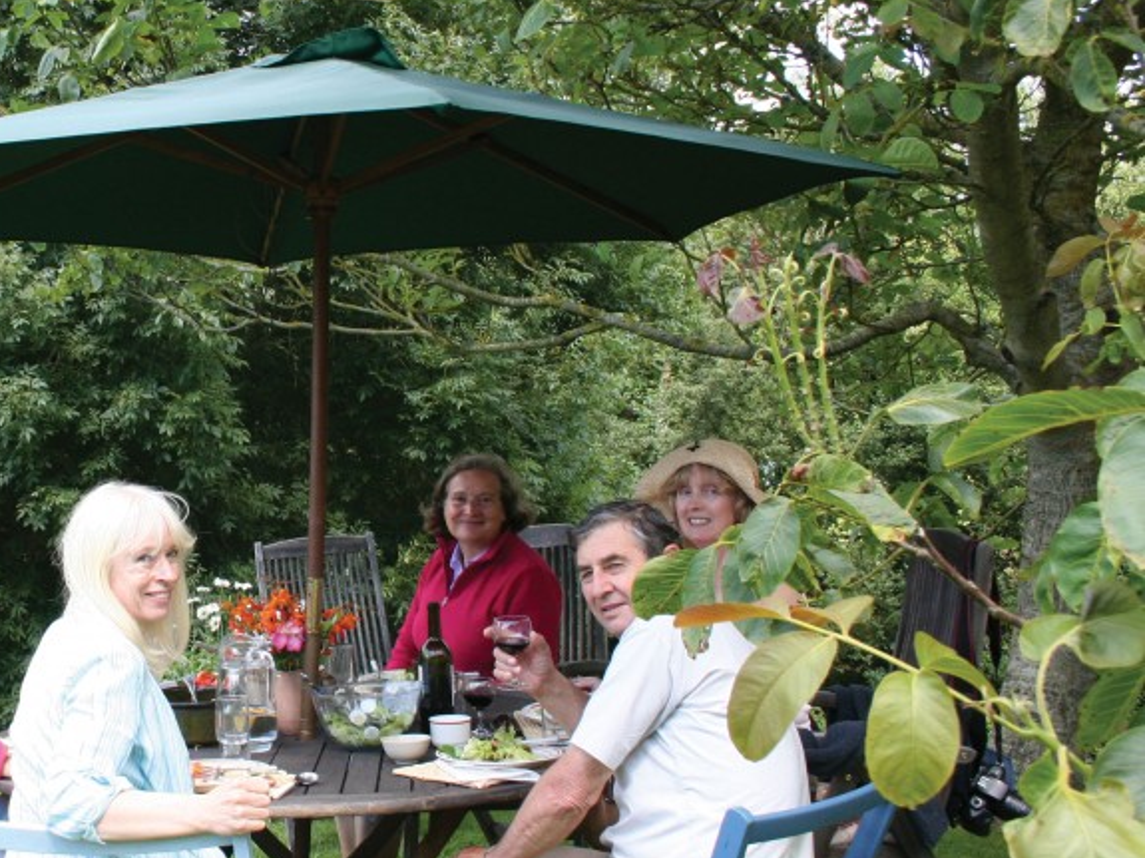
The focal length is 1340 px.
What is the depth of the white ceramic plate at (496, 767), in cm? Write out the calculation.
Opposite edges: (435, 761), (552, 762)
Actual span: about 22.9 cm
Span in the image = sqrt((552 - 435)^2 + (762 - 761)^2) = 117 px
Depth = focal length * actual span / span in the image = 1340 * 22.9 / 117 = 262.3 cm
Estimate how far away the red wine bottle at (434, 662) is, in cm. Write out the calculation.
Opposite edges: (435, 602), (436, 716)
Actual span: about 25.6 cm
Span in the image = sqrt((436 - 435)^2 + (716 - 602)^2) = 114 px
Depth = focal length * actual span / span in the image = 1340 * 25.6 / 114 = 300.9 cm
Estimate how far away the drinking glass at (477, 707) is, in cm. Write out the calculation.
Opposite edges: (476, 672), (476, 734)
Actual span: about 14.3 cm
Span in the image = 734 - 672 = 62 px
Depth = focal length * actual span / span in the image = 1340 * 14.3 / 62 = 309.1 cm
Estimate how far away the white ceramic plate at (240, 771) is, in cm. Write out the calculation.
Opposite edges: (190, 773), (297, 783)
Actual span: about 20.6 cm
Span in the image = sqrt((297 - 190)^2 + (783 - 773)^2) = 107 px
Depth = focal length * actual span / span in the image = 1340 * 20.6 / 107 = 258.0 cm
